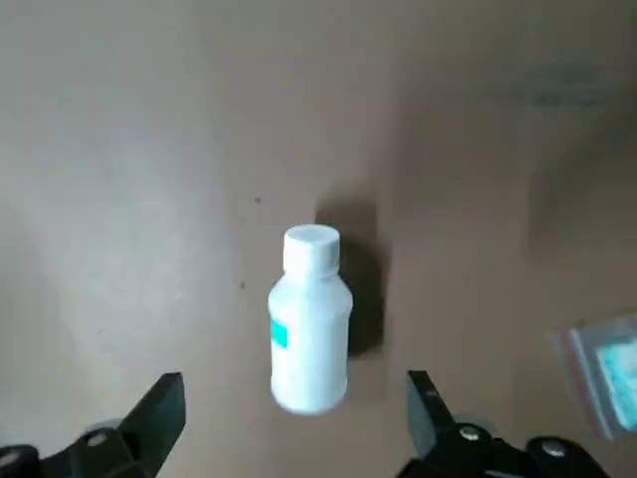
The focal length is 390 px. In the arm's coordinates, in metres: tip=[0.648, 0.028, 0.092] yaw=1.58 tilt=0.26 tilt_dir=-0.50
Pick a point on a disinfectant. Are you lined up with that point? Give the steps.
Disinfectant: at (311, 344)
Spot straight below the gripper: (313, 320)
Error right in the image ~ -0.001 m
Error up in the image ~ -0.014 m
Image right, in the arm's axes = (cos(yaw), sin(yaw)) = (cos(1.58), sin(1.58)) = (-0.009, 1.000)
Image up, in the arm's axes = (-sin(yaw), cos(yaw)) = (-1.000, -0.009)
Move = error right * image right + error up * image up = -0.001 * (-0.009, 1.000) + (-0.014) * (-1.000, -0.009) = (0.014, -0.001) m
Goal = tip + move = (0.648, 0.028) + (0.014, -0.001) = (0.662, 0.027) m
Length of the move = sqrt(0.014**2 + (-0.001)**2) = 0.014 m
Lined up (within 0.02 m)? 0.014 < 0.02, so yes
